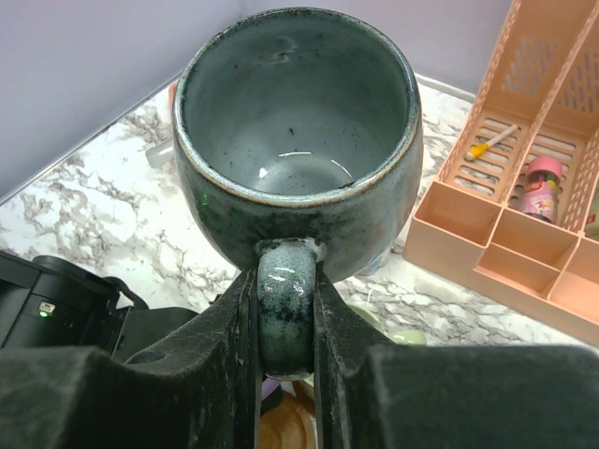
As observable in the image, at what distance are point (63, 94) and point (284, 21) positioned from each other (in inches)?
26.35

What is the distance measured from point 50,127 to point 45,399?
2.569 feet

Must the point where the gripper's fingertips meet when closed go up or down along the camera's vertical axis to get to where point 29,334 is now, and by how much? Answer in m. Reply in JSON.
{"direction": "down", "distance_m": 0.039}

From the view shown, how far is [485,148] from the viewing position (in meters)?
0.602

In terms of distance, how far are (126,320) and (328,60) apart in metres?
0.188

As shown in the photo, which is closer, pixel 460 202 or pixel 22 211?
pixel 460 202

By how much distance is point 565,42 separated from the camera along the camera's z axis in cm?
51.1

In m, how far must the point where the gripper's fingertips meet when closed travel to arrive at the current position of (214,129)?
0.063

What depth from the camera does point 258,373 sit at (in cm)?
11.5

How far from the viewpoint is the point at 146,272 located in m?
0.534

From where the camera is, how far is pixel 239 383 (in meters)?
0.084

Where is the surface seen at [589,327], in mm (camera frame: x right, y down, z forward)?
(305, 109, 421)

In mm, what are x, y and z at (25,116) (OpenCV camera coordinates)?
(-433, -171, 640)

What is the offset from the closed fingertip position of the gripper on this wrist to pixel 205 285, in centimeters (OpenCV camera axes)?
(-11.5, 5.8, 36.7)

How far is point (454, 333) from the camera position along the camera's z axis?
0.460m

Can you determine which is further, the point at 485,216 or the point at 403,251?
the point at 403,251

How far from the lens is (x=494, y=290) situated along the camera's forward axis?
1.522ft

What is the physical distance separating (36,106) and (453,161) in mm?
652

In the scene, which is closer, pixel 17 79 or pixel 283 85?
pixel 283 85

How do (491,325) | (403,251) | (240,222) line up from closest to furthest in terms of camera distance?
(240,222), (491,325), (403,251)

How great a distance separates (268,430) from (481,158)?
47.2 cm

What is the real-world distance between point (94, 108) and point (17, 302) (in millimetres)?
608

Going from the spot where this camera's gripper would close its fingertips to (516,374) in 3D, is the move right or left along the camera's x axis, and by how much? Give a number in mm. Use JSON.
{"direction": "right", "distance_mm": 22}

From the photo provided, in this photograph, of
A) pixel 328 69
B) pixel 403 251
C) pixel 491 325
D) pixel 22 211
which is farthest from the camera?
pixel 22 211

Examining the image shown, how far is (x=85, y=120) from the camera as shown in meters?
0.726

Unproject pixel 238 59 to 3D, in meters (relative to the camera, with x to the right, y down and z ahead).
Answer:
(-0.023, -0.061, 0.150)

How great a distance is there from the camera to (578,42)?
0.444 metres
